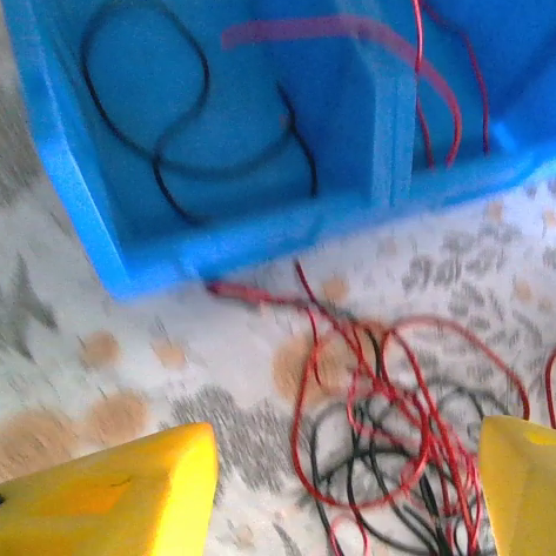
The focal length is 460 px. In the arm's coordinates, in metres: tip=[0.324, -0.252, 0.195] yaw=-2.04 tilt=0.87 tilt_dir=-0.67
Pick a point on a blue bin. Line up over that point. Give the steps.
Blue bin: pixel (258, 186)
Where the gripper would land: (275, 457)
Error right in the image ≈ -0.019 m
Error up in the image ≈ 0.165 m
Image right, in the arm's axes = (cos(yaw), sin(yaw)) = (cos(-2.04), sin(-2.04)) = (-0.452, -0.892)
Image up, in the arm's axes = (-sin(yaw), cos(yaw)) = (0.892, -0.452)
Move = error right * image right + error up * image up = -0.019 * (-0.452, -0.892) + 0.165 * (0.892, -0.452) = (0.156, -0.058) m
New position = tip + move = (0.324, -0.252) + (0.156, -0.058) = (0.480, -0.310) m
Length of the move = sqrt(0.156^2 + (-0.058)^2) = 0.166 m
Lined up before the move (within 0.02 m)? 0.166 >= 0.02, so no
